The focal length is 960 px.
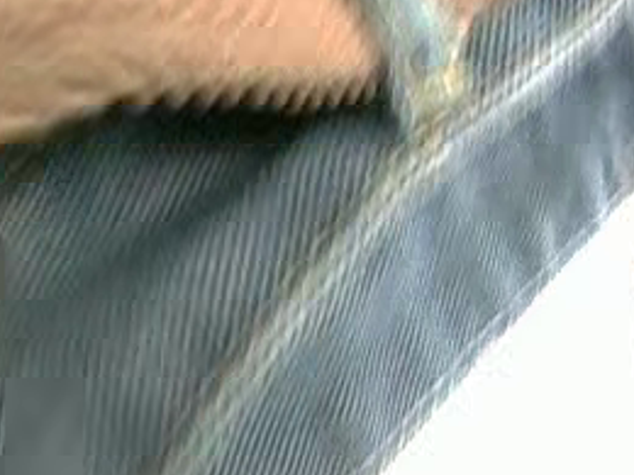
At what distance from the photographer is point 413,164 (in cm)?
11.8

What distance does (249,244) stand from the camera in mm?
106

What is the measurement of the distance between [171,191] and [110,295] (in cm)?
1.3

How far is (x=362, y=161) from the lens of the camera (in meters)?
0.113

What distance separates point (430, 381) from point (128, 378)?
47 mm

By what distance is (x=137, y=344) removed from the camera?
100 millimetres

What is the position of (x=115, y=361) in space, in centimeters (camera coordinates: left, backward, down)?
(2.1, -9.9, 1.3)

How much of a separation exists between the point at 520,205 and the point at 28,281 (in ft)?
0.246

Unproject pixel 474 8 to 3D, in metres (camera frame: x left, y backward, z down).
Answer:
(-0.019, -0.122, -0.029)

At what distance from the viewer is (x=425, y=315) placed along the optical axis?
127mm

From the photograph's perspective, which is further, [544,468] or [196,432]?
[544,468]

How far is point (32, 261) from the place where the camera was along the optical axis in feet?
0.307

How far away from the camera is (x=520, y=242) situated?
0.142 metres

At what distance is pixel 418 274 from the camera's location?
0.124 meters

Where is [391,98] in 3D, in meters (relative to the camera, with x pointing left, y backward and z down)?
(-0.008, -0.114, -0.016)

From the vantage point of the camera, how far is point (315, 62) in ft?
0.330

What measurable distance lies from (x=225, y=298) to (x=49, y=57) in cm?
3.8

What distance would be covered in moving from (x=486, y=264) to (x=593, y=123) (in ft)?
0.106
